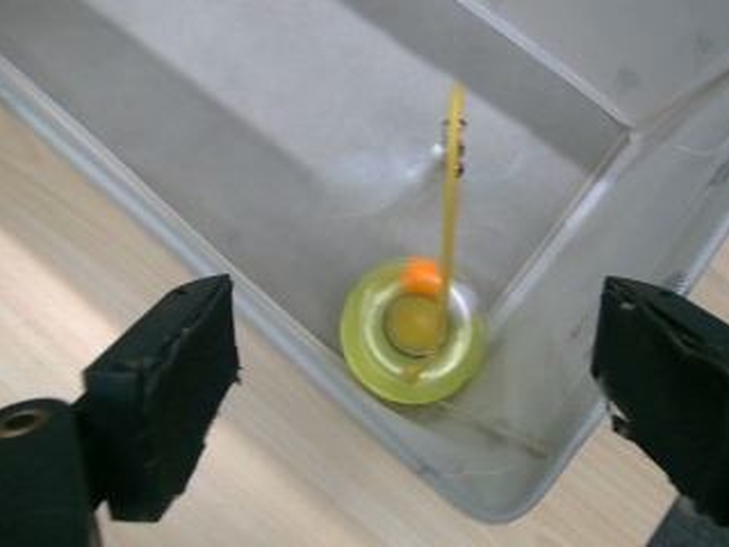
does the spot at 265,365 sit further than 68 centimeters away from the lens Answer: No
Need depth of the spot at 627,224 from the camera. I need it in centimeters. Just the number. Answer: 24.4
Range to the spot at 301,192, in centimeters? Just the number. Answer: 35.5
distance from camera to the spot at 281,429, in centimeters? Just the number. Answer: 33.6
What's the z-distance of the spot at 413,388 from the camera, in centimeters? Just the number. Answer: 29.4
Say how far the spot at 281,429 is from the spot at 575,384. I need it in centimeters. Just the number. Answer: 22.2
